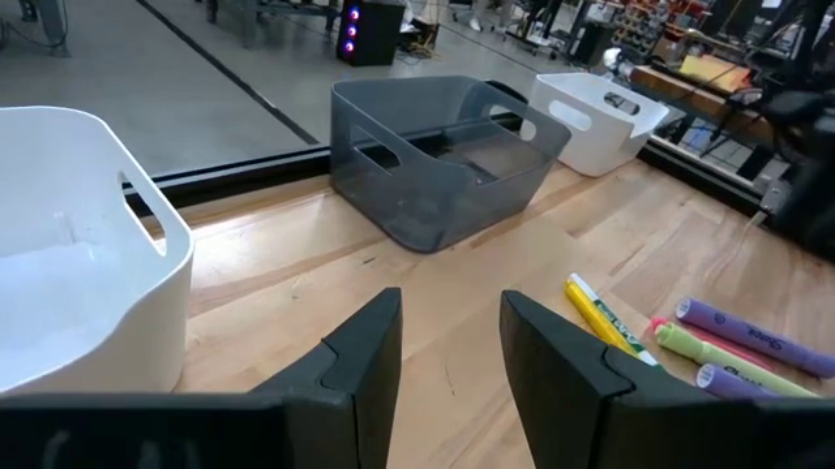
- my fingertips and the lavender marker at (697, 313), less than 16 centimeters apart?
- no
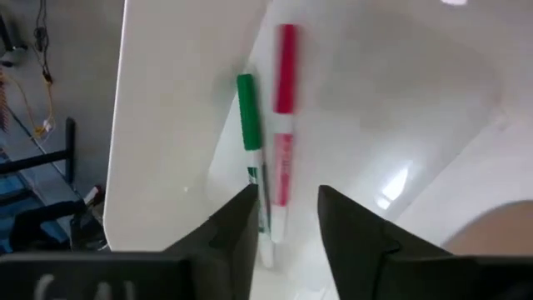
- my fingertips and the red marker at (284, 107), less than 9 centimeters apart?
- yes
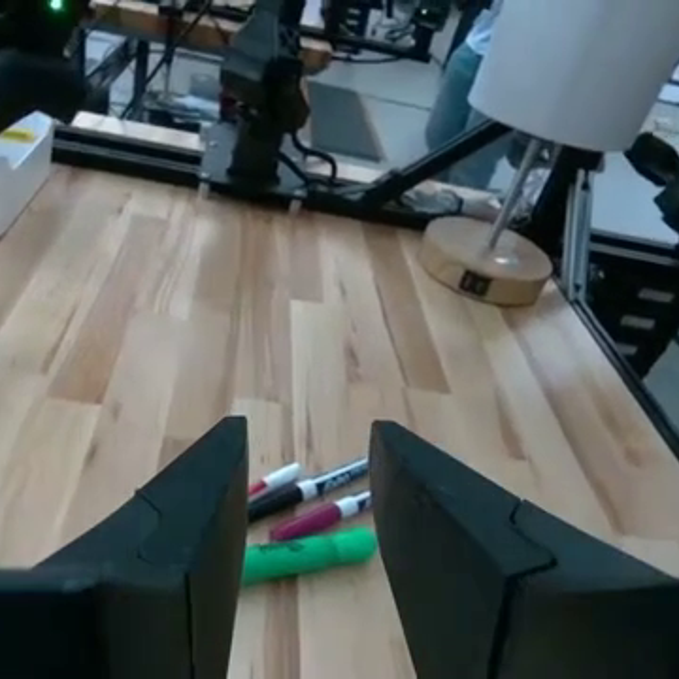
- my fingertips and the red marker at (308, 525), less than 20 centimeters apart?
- no
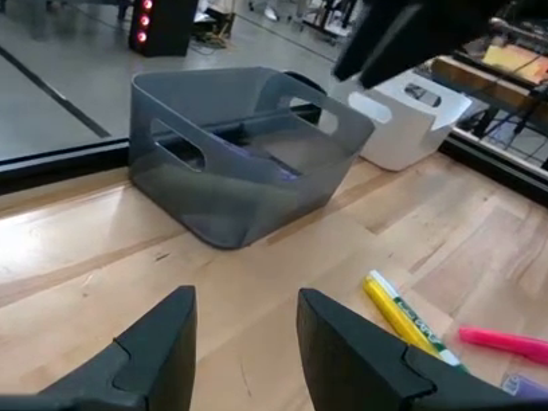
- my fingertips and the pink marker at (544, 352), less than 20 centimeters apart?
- no
